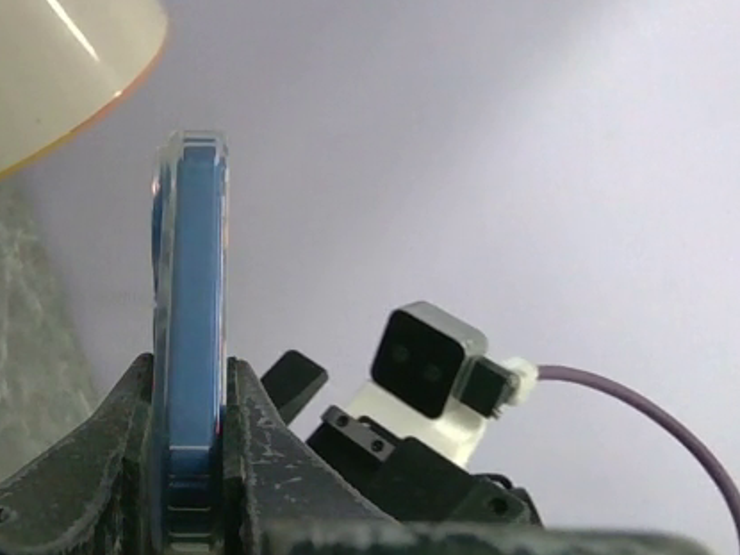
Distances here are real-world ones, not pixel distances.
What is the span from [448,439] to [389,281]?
0.49 m

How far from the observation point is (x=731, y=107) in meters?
0.84

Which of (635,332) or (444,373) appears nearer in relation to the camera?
(444,373)

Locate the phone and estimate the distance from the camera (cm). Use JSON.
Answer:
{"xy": [191, 302], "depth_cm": 12.2}

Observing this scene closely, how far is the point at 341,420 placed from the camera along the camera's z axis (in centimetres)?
35.6

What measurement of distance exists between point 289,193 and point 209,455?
73.4cm

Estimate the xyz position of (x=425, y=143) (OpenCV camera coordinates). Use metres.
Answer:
(0.054, -0.141, 0.837)

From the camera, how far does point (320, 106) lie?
840mm

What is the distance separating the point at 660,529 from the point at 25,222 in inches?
28.77

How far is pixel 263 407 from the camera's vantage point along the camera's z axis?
0.11m

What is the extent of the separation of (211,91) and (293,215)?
0.17m

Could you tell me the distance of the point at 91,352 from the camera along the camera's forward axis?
836mm

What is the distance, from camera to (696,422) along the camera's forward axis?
843 millimetres

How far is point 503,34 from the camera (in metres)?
0.84

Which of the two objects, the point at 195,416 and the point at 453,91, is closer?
the point at 195,416

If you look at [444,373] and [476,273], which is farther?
[476,273]

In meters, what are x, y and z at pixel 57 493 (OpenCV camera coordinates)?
(-0.033, 0.023, 0.077)

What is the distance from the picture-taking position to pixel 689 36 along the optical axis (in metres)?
0.84
